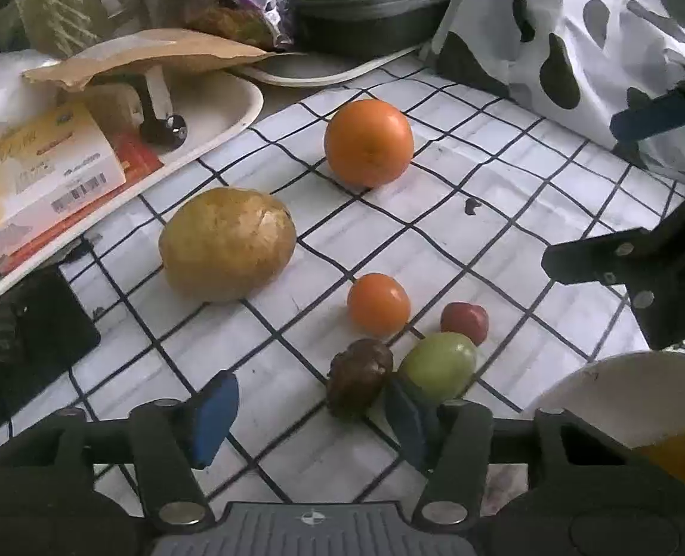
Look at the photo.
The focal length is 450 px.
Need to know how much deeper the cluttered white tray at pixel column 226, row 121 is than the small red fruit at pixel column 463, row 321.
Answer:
The offset in depth of the cluttered white tray at pixel column 226, row 121 relative to the small red fruit at pixel column 463, row 321 is 0.118 m.
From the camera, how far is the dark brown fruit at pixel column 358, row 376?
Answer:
The dark brown fruit at pixel column 358, row 376 is at a depth of 0.165 m.
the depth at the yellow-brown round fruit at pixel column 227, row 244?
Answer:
The camera is separated from the yellow-brown round fruit at pixel column 227, row 244 by 0.183 m.
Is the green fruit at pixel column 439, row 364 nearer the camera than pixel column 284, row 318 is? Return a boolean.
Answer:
true
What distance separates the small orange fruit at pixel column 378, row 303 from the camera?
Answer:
The small orange fruit at pixel column 378, row 303 lies at roughly 0.189 m from the camera.
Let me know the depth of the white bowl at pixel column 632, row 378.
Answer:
The white bowl at pixel column 632, row 378 sits 0.152 m from the camera.
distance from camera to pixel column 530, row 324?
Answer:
Pixel column 530, row 324 has a depth from the camera of 0.203 m.
